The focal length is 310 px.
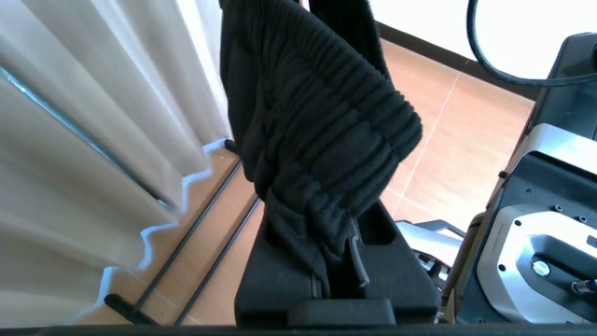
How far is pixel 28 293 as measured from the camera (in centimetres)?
88.8

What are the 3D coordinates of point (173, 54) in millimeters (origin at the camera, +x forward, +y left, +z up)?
(920, 367, 347)

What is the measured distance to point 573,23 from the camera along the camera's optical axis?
1228mm

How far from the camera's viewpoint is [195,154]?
1244 millimetres

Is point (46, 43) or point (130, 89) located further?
point (130, 89)

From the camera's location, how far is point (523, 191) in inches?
15.48

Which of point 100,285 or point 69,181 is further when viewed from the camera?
point 100,285

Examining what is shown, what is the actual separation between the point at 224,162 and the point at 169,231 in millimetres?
379

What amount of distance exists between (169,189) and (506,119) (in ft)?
5.286

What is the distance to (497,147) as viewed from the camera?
4.730ft

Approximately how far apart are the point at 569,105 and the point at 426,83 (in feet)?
4.170

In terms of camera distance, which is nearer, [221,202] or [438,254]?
[438,254]

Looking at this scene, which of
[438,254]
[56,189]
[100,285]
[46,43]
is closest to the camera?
[46,43]

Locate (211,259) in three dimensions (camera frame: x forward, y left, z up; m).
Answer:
(1.238, 0.341, -0.369)

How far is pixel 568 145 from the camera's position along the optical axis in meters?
0.394

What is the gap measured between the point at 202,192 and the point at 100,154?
22.77 inches

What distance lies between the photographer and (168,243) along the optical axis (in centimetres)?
126.8

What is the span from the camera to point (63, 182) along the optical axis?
80.7cm

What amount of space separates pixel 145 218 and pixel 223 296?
42.6 centimetres

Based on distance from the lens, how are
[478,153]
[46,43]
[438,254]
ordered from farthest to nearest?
[478,153] > [438,254] > [46,43]

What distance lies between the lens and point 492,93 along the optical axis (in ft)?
5.164

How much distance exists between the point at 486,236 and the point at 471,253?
0.028 m

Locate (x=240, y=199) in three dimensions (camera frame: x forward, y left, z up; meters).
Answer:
(1.346, 0.242, -0.133)
